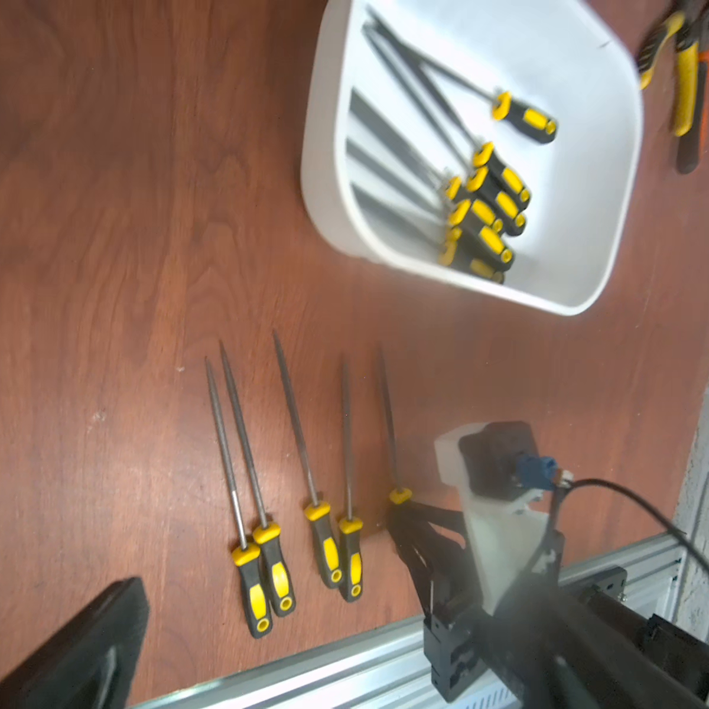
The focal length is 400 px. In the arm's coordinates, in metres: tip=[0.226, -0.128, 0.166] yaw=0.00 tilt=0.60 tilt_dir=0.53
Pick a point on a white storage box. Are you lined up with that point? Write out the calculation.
White storage box: at (539, 48)
Where the gripper would land if lowered straight down: (194, 414)
Gap right in the image ≈ 0.229 m
Gap up in the image ≈ 0.214 m
Image right, in the arm's axes = (cos(yaw), sin(yaw)) = (cos(0.00), sin(0.00)) = (1.000, 0.000)
Image up, in the arm's axes = (-sin(yaw), cos(yaw)) = (0.000, 1.000)
Move = gap right × image right + gap up × image up = 0.229 × (1.000, 0.000) + 0.214 × (0.000, 1.000) = (0.229, 0.214) m
New position = tip + move = (0.226, -0.128) + (0.229, 0.214) = (0.455, 0.086) m
Length of the move = √(0.229² + 0.214²) = 0.313 m
Lined up (within 0.02 m)? 0.313 ≥ 0.02, so no
